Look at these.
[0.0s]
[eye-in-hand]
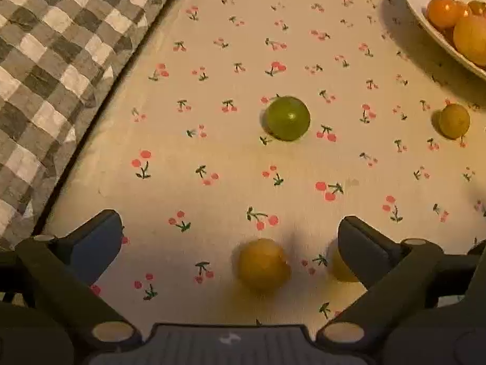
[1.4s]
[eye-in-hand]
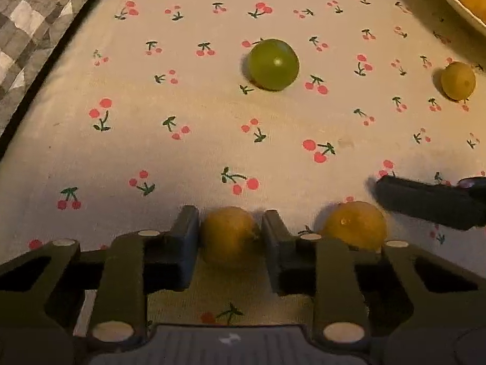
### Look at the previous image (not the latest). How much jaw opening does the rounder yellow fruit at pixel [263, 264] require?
2.6cm

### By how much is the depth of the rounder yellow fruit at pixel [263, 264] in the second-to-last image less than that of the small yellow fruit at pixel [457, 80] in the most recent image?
5.4cm

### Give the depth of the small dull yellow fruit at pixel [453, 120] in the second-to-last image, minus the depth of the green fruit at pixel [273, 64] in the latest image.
5.4cm

